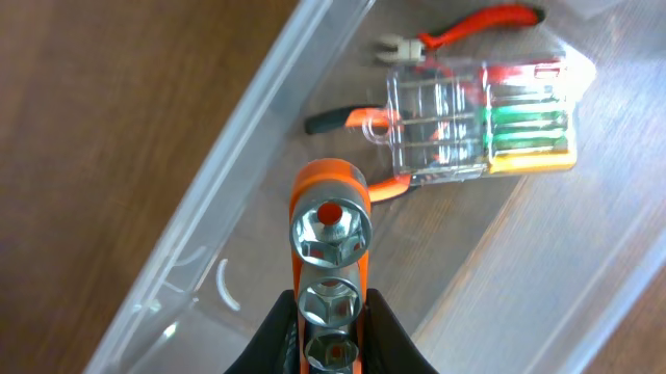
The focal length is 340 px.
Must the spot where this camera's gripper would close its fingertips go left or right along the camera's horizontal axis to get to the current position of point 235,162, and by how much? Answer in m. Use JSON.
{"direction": "left", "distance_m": 0.067}

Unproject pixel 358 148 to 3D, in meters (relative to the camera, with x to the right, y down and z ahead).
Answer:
(0.017, -0.028, 0.236)

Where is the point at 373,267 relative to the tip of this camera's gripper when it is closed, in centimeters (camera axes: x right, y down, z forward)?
(3.0, 2.5, 15.2)

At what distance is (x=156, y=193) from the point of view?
23.6 cm

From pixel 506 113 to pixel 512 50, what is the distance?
0.185ft

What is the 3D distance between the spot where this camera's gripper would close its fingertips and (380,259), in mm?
156

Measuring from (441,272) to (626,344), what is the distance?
162 mm

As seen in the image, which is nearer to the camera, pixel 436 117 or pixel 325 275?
pixel 325 275

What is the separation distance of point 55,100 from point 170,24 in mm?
94

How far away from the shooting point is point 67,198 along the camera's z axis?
234mm

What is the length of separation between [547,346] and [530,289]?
1.99 inches

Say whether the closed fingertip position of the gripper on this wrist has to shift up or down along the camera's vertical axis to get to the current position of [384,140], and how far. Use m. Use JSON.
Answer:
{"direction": "up", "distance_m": 0.066}

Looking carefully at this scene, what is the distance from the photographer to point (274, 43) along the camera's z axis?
0.226m

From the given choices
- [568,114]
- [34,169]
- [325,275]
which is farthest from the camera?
[34,169]

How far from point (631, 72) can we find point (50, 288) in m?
0.443

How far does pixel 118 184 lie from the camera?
23.5 cm

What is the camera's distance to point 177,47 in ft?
0.734

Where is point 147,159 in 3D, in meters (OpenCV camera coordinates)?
(-0.129, -0.020, 0.233)

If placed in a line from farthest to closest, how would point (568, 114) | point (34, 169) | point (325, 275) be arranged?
1. point (34, 169)
2. point (568, 114)
3. point (325, 275)

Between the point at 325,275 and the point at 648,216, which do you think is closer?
the point at 325,275

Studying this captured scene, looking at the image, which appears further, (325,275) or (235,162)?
(235,162)

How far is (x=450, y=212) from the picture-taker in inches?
9.61

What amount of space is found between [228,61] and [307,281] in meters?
0.193

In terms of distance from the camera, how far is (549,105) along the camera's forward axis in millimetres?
210

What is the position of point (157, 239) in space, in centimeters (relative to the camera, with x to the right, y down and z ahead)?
(-12.6, 3.7, 24.0)

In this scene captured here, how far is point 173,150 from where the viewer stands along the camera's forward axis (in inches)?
9.14

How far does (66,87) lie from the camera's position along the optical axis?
22.5 centimetres
